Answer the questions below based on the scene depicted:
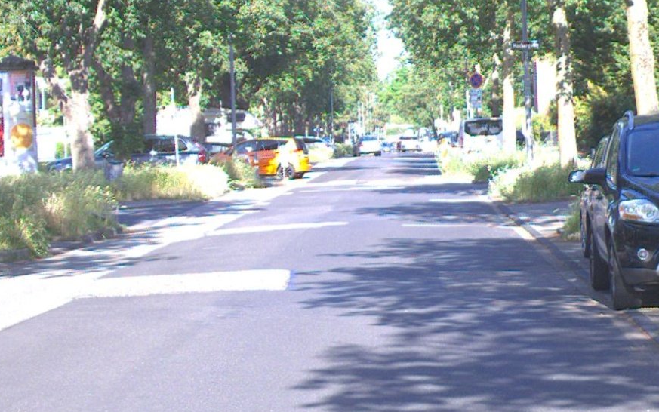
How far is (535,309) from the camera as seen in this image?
2158 centimetres

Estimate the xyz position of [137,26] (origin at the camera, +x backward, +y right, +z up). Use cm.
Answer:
(-6755, -499, 464)

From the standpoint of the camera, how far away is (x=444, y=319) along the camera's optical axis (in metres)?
20.5

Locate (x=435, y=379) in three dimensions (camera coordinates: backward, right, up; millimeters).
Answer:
(-15866, 651, -1053)

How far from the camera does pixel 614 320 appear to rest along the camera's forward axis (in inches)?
807

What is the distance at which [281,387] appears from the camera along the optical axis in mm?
15352

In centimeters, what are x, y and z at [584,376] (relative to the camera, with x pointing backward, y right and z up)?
(-1585, 157, -104)

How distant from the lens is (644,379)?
15.7 meters

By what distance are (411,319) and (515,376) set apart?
4.35 meters

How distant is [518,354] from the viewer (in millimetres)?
17651

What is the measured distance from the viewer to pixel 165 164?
65.2 meters

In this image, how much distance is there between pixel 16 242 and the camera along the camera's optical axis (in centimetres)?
3571

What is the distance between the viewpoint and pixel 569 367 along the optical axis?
16.7 m
